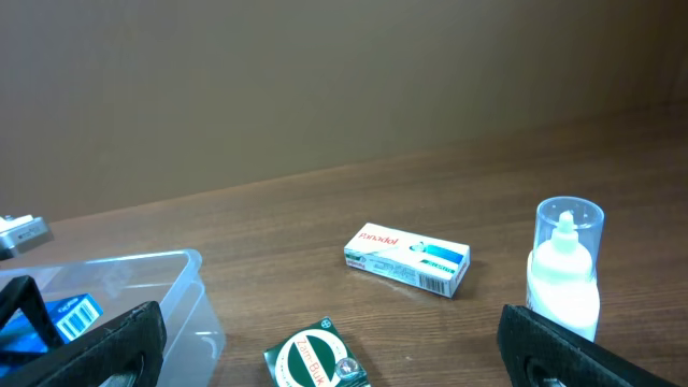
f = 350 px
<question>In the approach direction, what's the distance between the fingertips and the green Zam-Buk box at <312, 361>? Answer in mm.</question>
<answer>112 millimetres</answer>
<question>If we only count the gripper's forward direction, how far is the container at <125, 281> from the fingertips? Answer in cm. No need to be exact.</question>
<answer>17 centimetres</answer>
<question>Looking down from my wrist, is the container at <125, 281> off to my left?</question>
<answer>yes</answer>
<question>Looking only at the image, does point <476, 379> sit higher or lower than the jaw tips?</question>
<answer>lower</answer>
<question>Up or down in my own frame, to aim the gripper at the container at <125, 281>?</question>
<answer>down</answer>
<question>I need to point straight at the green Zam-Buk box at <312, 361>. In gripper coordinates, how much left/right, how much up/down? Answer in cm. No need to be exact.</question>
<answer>left: 2 centimetres, down: 15 centimetres</answer>
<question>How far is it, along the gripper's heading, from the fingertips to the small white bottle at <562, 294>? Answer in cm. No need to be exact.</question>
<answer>7 centimetres</answer>
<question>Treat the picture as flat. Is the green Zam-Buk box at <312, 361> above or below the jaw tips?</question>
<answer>below</answer>
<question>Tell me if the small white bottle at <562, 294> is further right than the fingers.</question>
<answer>yes</answer>
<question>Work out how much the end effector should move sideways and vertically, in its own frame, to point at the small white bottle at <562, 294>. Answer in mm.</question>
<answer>right: 117 millimetres, down: 53 millimetres</answer>
